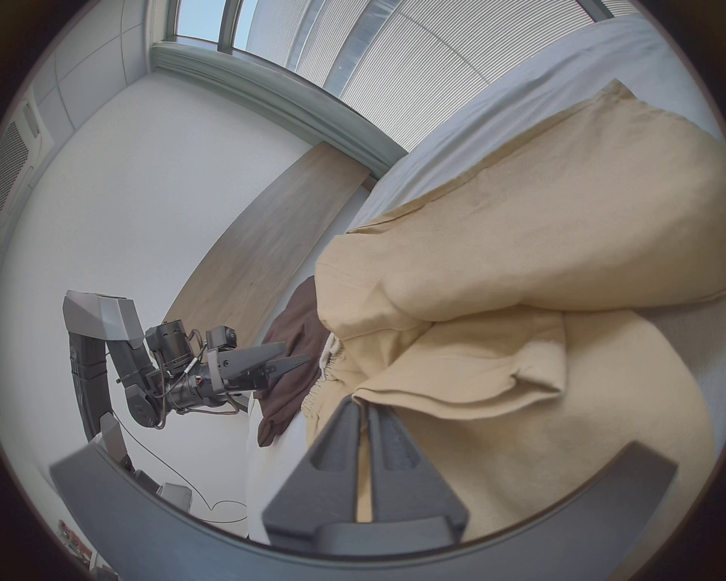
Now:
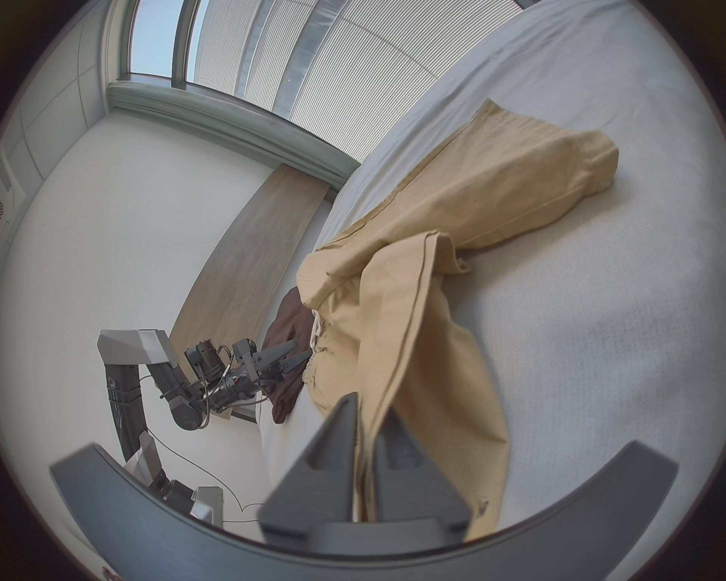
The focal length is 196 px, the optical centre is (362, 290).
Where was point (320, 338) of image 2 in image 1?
[334, 359]
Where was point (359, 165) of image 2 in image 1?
[406, 153]
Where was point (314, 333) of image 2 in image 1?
[328, 348]
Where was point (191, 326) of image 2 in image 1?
[197, 297]
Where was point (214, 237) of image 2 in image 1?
[237, 207]
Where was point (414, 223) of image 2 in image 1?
moved
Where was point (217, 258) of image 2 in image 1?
[236, 229]
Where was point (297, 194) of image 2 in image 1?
[334, 175]
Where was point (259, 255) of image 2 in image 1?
[283, 233]
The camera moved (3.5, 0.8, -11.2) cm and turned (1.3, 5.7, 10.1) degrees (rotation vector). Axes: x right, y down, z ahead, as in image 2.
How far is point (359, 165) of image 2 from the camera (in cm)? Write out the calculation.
Same point in image 1: (406, 153)
Lens distortion: too large to triangulate
Estimated depth ≈ 113.9 cm
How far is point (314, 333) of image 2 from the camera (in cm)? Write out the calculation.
Same point in image 1: (328, 348)
Lens distortion: small
Corrected for the turn = (328, 348) rotated by (-1.3, -5.7, -10.1) degrees = (319, 361)
Shift in y = 361 - 333 = 28 px
Pixels from centre = 361 - 290 = 71 px
Depth = (focal length * move down - pixels from centre * move ahead) / shift = (196 * 0.8 - 71 * (-11.2)) / 28 = (156.8 - (-795.2)) / 28 = 952 / 28 = 34.0 cm
